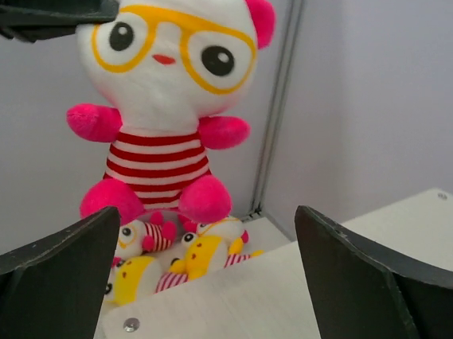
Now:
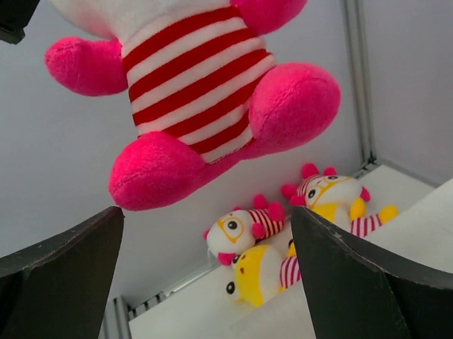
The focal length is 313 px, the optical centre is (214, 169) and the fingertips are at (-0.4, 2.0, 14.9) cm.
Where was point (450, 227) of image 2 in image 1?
[292, 268]
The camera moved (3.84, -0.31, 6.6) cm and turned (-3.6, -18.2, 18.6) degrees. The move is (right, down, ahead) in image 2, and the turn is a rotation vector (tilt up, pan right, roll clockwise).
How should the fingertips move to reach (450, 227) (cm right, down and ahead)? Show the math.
Same point in image 1: (292, 268)
Lens distortion: small
Corrected for the turn = (292, 268) rotated by (3.6, 18.2, -18.6) degrees = (437, 209)
Disparity in y = 209 - 227 = -18 px
Pixels from centre = 209 - 169 = 40 px
Depth = (focal length × move down - pixels from centre × move ahead) / disparity = (313 × (-0.31) - 40 × 6.6) / (-18) = (-97.03 - 264) / (-18) = -361.03 / (-18) = 20.1 cm
Right of the camera = (x - centre x) × depth / focal length = (450 - 214) × 20.1 / 313 = 15.2 cm
Down from the camera = (y - centre y) × depth / focal length = (227 - 169) × 20.1 / 313 = 3.7 cm
From the fingertips = (right, down, depth) - fingertips = (15.2, 3.7, 20.1) - (-0.4, 2.0, 14.9) = (15.6, 1.7, 5.2) cm
Is that point where the fingertips would close? no
